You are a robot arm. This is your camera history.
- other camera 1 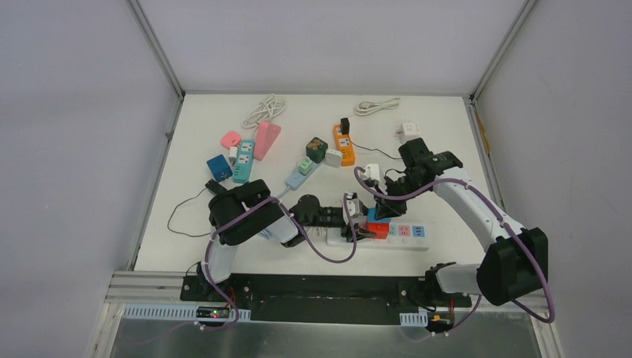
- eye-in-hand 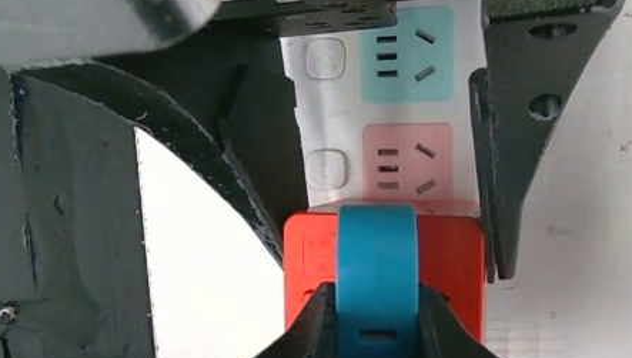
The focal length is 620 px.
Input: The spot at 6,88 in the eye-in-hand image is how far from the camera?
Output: About 31.0 cm
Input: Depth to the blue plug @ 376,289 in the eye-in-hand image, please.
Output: About 12.2 cm
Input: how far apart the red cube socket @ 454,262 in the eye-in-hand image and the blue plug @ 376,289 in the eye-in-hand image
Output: About 5.5 cm
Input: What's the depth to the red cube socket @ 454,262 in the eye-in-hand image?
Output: About 17.0 cm
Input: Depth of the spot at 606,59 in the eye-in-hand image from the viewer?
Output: About 23.2 cm
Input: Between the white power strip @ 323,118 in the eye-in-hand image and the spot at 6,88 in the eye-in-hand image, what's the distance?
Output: About 16.7 cm
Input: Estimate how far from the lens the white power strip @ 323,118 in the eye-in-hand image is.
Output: About 23.4 cm
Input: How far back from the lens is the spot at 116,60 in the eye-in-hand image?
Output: About 12.8 cm
